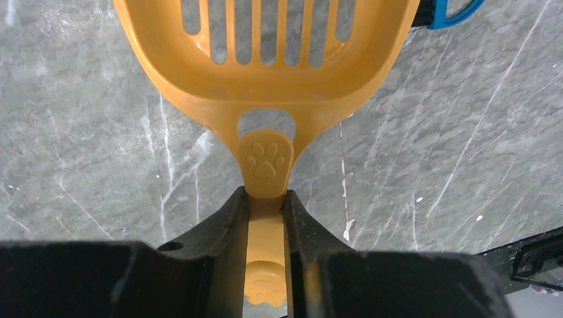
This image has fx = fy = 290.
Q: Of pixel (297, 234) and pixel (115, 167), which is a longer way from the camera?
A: pixel (115, 167)
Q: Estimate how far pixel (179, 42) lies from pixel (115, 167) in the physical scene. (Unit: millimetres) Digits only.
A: 142
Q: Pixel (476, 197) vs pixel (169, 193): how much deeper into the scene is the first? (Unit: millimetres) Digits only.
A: 90
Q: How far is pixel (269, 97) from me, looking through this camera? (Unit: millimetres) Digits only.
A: 116
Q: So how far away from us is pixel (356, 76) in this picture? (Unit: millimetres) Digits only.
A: 115
